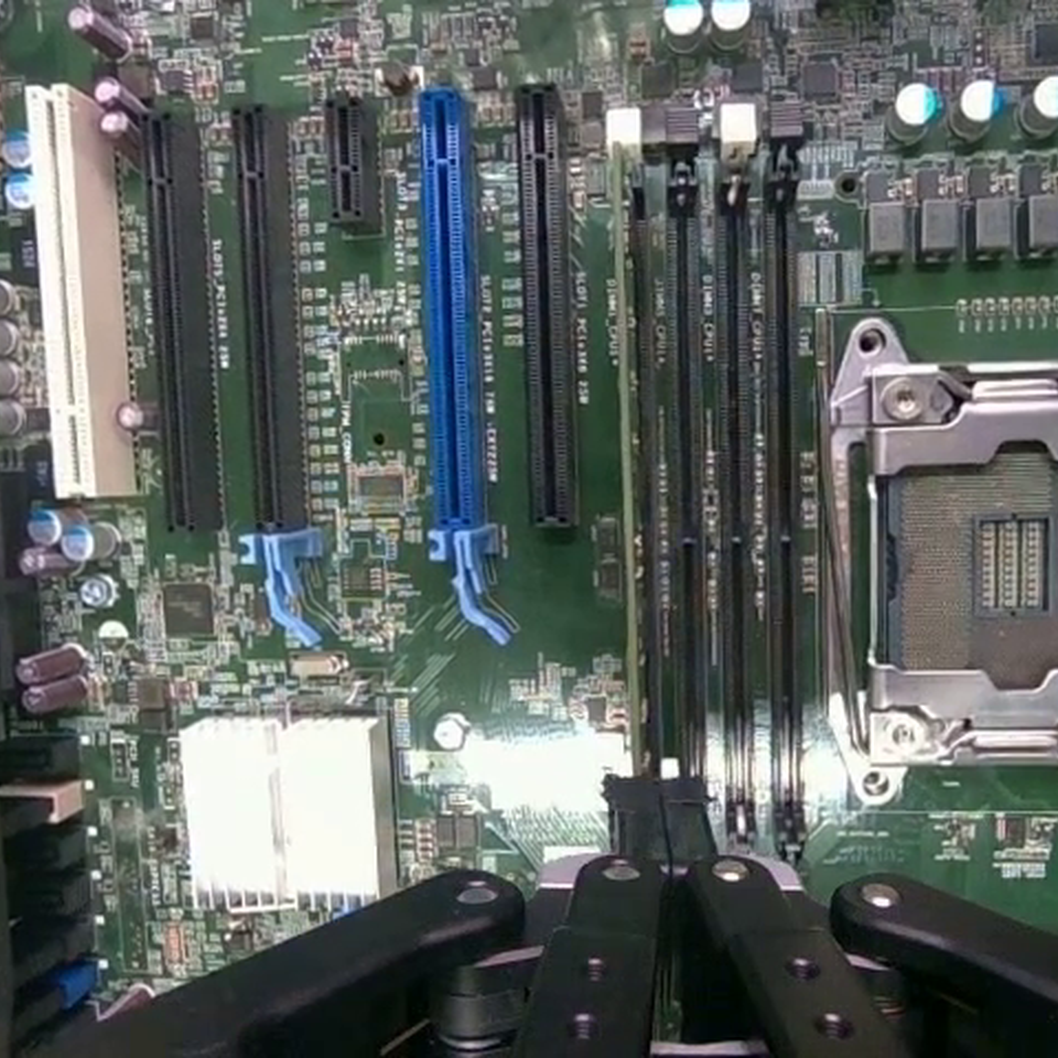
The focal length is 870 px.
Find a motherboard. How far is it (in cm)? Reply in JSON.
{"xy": [360, 289], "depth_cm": 19.1}
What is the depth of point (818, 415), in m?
0.182
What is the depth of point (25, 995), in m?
0.194
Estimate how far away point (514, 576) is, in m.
0.192
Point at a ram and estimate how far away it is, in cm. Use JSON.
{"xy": [633, 441], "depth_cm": 18.7}
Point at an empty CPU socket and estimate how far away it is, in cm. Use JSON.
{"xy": [1012, 560], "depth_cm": 18.0}
